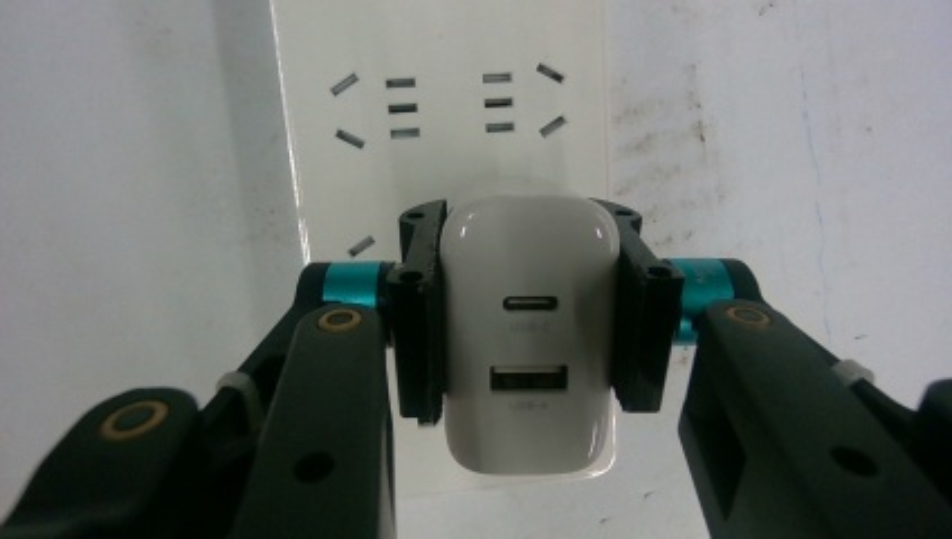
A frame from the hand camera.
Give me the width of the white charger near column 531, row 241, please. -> Something like 32 mm.
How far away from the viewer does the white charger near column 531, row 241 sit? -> The white charger near column 531, row 241 sits about 91 mm away.
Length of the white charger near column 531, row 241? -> Estimated 58 mm.
